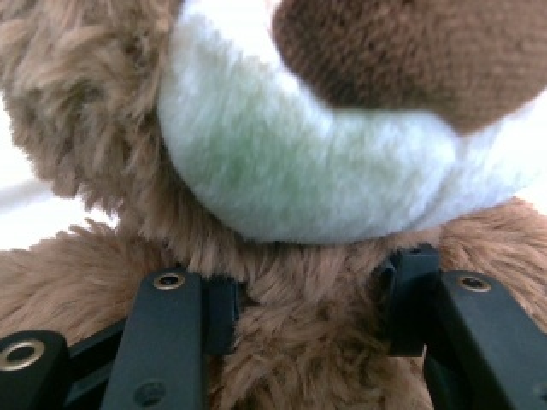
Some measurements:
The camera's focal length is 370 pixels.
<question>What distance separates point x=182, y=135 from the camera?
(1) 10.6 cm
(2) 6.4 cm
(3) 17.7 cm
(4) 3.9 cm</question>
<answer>(2) 6.4 cm</answer>
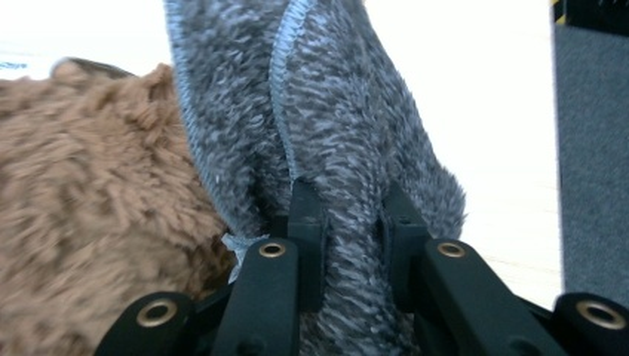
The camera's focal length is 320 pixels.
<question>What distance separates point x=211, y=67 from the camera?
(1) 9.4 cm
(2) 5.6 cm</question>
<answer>(1) 9.4 cm</answer>
